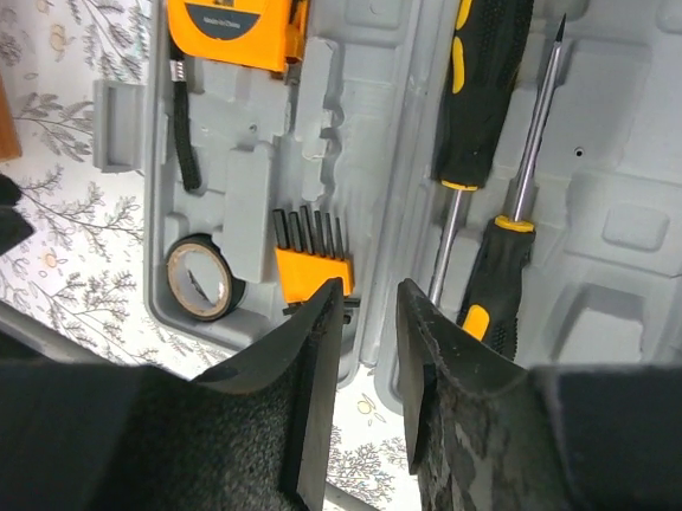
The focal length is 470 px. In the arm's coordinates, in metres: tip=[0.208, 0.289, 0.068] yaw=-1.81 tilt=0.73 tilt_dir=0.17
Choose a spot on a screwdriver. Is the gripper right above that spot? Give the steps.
Screwdriver: pixel (491, 26)
Going straight down, the gripper lands at: (407, 255)
Offset right in the image ≈ 0.031 m
Offset up in the image ≈ 0.085 m
Image right, in the arm's axes = (cos(yaw), sin(yaw)) = (cos(-1.81), sin(-1.81)) = (-0.237, -0.972)
Image up, in the arm's axes = (-sin(yaw), cos(yaw)) = (0.972, -0.237)
Move = offset right · image right + offset up · image up = 0.031 · (-0.237, -0.972) + 0.085 · (0.972, -0.237) = (0.075, -0.050) m
New position = tip + move = (0.208, 0.289) + (0.075, -0.050) = (0.283, 0.239) m
Length of the move = √(0.075² + (-0.050)²) = 0.090 m
Lined up (within 0.02 m)? 0.090 ≥ 0.02, so no
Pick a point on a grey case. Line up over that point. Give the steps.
Grey case: pixel (636, 273)
Going straight down, the gripper lands at: (407, 255)
Offset right in the image ≈ 0.086 m
Offset up in the image ≈ -0.002 m
Image right, in the arm's axes = (cos(yaw), sin(yaw)) = (cos(-1.81), sin(-1.81)) = (-0.237, -0.972)
Image up, in the arm's axes = (-sin(yaw), cos(yaw)) = (0.972, -0.237)
Move = offset right · image right + offset up · image up = 0.086 · (-0.237, -0.972) + (-0.002) · (0.972, -0.237) = (-0.022, -0.083) m
New position = tip + move = (0.208, 0.289) + (-0.022, -0.083) = (0.186, 0.206) m
Length of the move = √((-0.022)² + (-0.083)²) = 0.086 m
Lined up before moving (within 0.02 m)? 0.086 ≥ 0.02, so no
